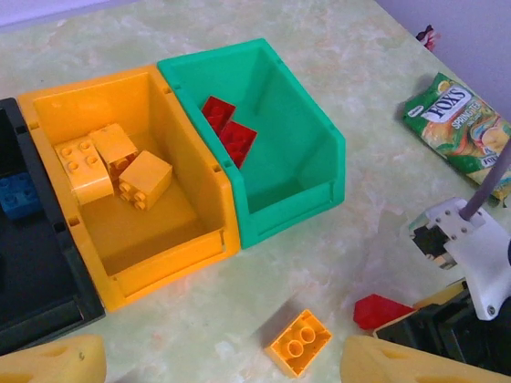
Query: If a spotlight crossed the photo starting at the left edge, would it light the small orange-yellow plastic brick near x=147, y=177 after or before lighting the centre?
Result: Before
Query: From the camera's view, the orange lego near x=298, y=344 is not on which side of the small orange-yellow plastic brick near x=147, y=177: left or right?
Result: Left
Query: If someone wants to set a spoon beside the red lego near x=376, y=310 on the same side as the gripper, which side, right or left, in the camera's view should they use?
Result: Left
Query: From the wrist camera's view, on which side of the gripper, left or right, could another object sit while sharing the red lego near x=376, y=310's side?
Result: Right
